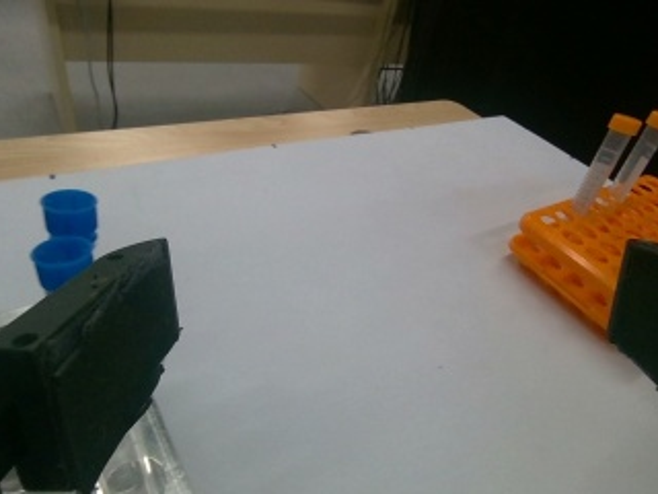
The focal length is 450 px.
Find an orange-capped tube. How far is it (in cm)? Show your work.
Position in the image: (626, 126)
Edge pixels: (574, 207), (628, 118)
Size in pixels = √((628 − 574)² + (207 − 118)²) = 104 px
Physical size ≈ 8.0 cm
Distance from the camera = focal length × physical size ÷ size in pixels = 450 × 8.0 ÷ 104 = 34.6 cm
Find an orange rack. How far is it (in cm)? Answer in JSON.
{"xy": [568, 245], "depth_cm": 34.0}
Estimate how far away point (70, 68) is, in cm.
136.2
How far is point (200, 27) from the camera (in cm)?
147.7
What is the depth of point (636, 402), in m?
0.299
